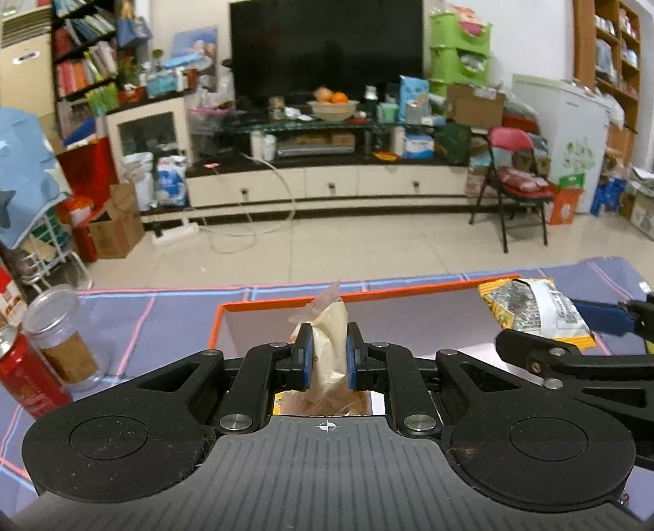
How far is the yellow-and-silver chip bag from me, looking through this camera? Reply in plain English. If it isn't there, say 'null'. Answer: I'd estimate 5.9 inches.
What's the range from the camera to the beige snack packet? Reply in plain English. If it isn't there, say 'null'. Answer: Approximately 5.1 inches.
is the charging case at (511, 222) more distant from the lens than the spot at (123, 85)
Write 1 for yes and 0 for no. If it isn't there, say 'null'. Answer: null
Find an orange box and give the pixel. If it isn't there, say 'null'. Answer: (282, 303)
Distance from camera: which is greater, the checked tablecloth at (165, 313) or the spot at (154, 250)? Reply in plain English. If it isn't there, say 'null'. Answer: The spot at (154, 250) is more distant.
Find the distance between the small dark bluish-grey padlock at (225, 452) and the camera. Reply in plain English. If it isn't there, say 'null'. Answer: null
